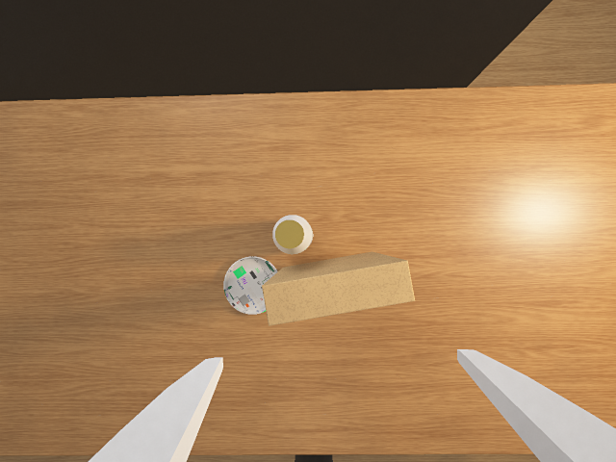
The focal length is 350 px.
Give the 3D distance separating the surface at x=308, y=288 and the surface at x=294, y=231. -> Around 8.1 centimeters
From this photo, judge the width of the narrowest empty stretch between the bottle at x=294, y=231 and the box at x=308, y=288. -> Around 1.8 centimeters
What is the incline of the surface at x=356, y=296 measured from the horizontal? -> Around 0 degrees
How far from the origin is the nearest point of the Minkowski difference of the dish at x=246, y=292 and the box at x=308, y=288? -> Around 0.6 centimeters
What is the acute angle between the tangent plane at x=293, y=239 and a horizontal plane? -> Around 0 degrees
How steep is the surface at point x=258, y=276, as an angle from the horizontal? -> Around 0 degrees
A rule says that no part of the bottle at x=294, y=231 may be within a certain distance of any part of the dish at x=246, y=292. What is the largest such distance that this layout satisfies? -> Around 3.0 centimeters
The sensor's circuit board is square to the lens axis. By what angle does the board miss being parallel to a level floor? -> Around 2 degrees
